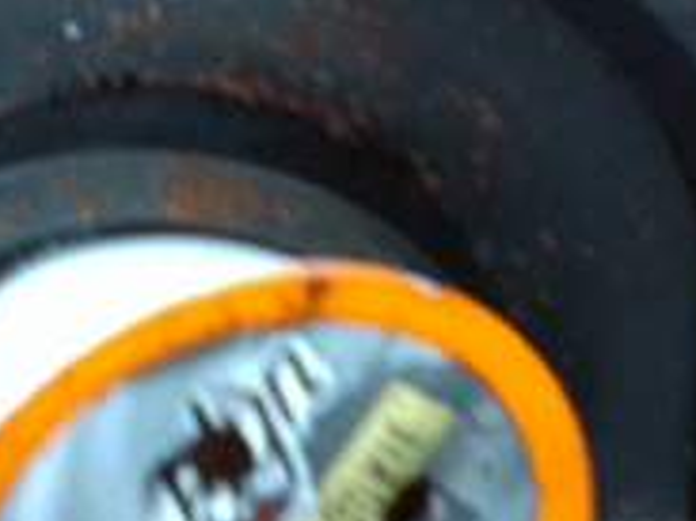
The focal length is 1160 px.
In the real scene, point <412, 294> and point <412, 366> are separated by 0.5 centimetres, point to point.
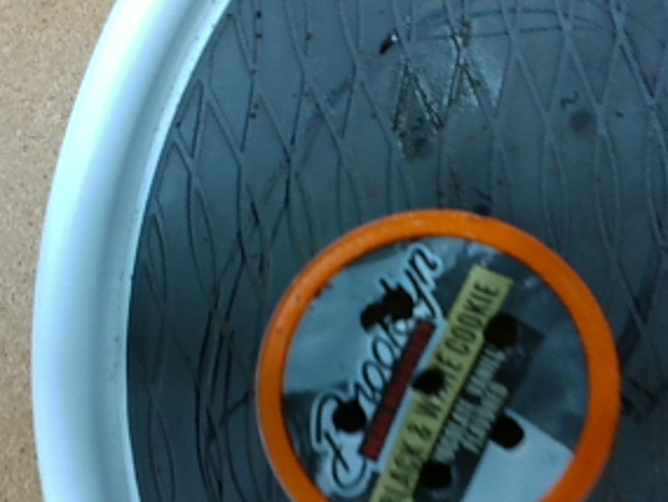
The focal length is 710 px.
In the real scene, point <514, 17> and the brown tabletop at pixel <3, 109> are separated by 25.6 centimetres, point to point.
